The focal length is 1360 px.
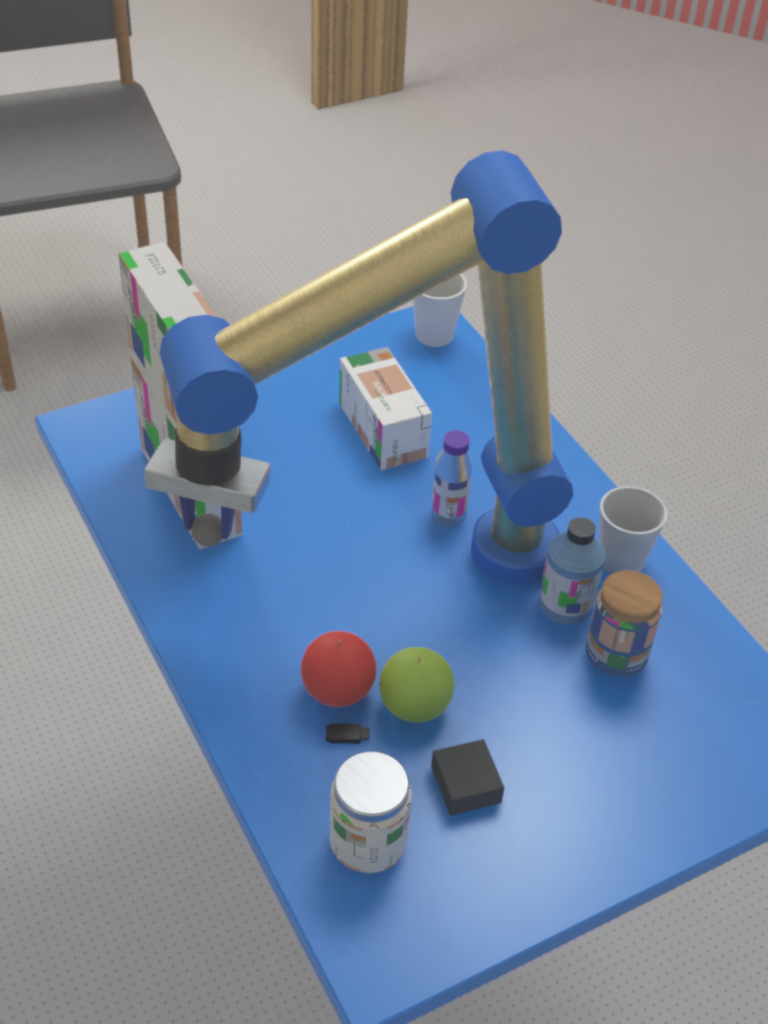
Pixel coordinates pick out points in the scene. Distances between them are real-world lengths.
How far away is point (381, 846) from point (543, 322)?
1.743 feet

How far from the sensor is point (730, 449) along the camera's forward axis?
2866 millimetres

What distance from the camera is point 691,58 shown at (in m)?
4.086

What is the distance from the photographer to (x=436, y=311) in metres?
1.827

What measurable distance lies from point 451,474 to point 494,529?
8.1 centimetres

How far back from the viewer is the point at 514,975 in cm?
202.8

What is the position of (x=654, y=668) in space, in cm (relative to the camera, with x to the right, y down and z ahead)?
(29.9, 17.3, 150.0)

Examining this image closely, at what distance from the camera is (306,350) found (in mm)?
1270

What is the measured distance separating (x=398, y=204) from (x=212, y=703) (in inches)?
89.15

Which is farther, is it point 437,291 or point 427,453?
point 437,291

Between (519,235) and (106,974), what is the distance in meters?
1.329

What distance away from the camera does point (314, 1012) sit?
197.6 cm

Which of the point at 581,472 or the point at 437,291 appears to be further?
the point at 437,291

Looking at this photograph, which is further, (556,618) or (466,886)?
(556,618)

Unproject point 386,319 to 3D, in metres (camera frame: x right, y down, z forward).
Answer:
(0.004, -0.273, 1.920)

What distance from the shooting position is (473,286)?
10.610ft

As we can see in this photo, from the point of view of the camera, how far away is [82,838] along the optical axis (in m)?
2.159
